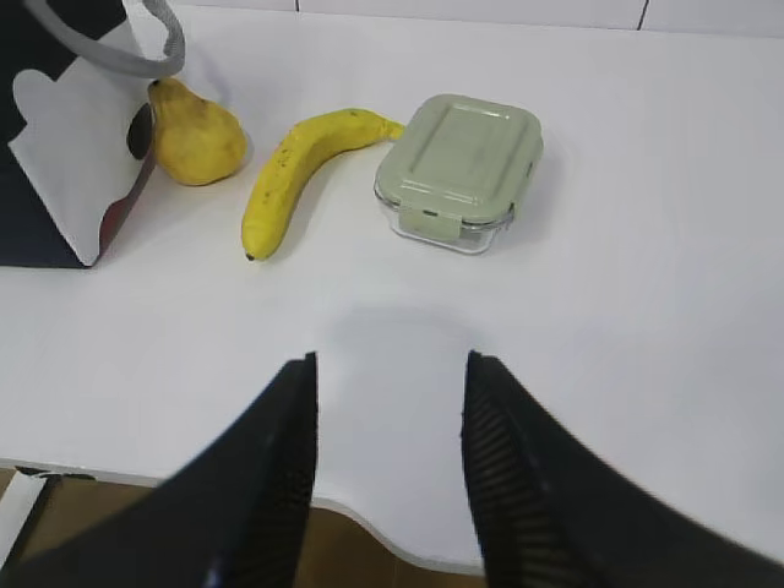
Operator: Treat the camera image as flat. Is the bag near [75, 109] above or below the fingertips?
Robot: above
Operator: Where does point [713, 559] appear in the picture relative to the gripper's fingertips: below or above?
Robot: below
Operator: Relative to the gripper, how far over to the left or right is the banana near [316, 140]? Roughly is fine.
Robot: 52 millimeters to the left
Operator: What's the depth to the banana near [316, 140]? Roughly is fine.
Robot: 500 millimeters
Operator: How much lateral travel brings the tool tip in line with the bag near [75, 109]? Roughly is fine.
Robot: 203 millimeters to the left
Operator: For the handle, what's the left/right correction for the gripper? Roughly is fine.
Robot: 173 millimeters to the left
